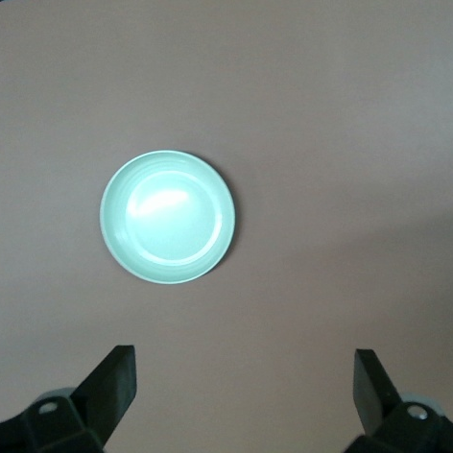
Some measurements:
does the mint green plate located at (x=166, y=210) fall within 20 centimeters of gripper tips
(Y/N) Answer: N.
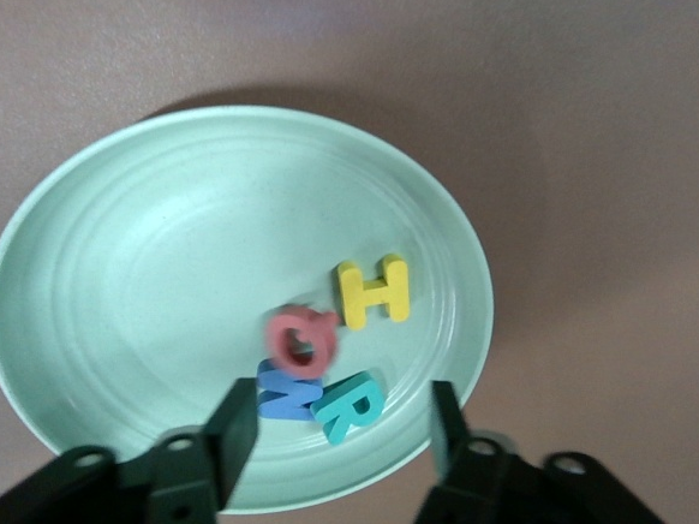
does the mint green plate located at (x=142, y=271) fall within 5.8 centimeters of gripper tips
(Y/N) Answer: N.
